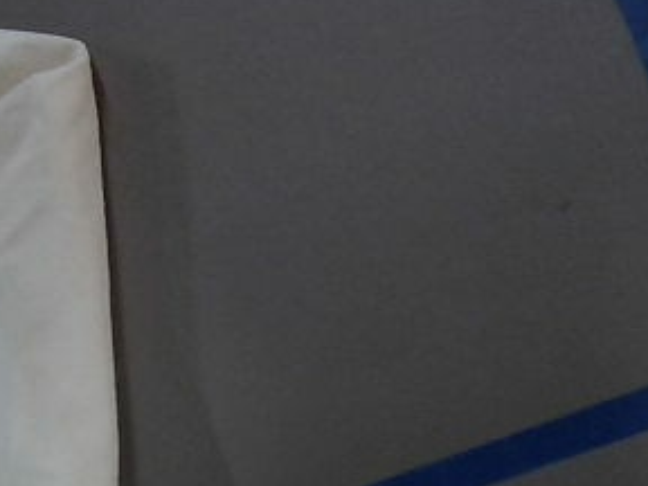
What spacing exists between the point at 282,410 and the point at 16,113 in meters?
0.10

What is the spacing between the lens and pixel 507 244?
0.26 meters

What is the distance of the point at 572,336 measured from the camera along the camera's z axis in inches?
9.96

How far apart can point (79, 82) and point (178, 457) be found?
101 mm

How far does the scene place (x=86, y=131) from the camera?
10.46 inches

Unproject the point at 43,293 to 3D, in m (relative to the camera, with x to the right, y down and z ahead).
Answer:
(-0.071, 0.013, 0.263)

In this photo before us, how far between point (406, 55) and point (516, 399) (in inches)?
3.50

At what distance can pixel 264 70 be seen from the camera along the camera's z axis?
265 mm

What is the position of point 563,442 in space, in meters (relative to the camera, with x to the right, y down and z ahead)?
(0.058, 0.048, 0.254)

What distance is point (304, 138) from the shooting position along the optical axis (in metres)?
0.26

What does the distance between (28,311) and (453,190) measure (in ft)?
0.37

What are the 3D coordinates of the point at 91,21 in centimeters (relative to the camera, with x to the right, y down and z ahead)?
(-6.2, -5.9, 27.4)

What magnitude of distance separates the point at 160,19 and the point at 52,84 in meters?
0.03

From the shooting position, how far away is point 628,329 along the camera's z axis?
0.25 metres

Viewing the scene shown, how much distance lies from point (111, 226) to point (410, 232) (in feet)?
0.26

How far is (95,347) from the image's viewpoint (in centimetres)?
26.2

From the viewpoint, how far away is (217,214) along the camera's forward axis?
269 millimetres

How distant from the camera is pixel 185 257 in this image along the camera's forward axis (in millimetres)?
271
